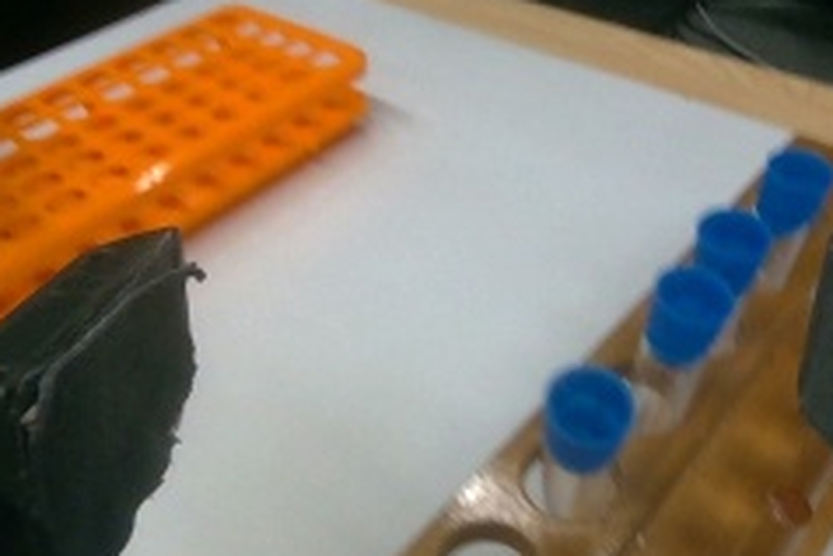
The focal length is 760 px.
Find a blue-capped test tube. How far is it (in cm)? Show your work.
Position in the image: (586, 400)
Endpoints: (544, 442), (624, 442)
Apparent size = 624 - 544 = 80 px
Physical size ≈ 1.5 cm
Depth = focal length * physical size / apparent size = 760 * 1.5 / 80 = 14.2 cm
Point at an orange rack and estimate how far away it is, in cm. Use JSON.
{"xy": [134, 148], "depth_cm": 36.1}
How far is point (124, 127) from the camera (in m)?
0.376
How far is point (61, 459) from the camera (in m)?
0.066
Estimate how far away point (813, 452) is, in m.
0.189
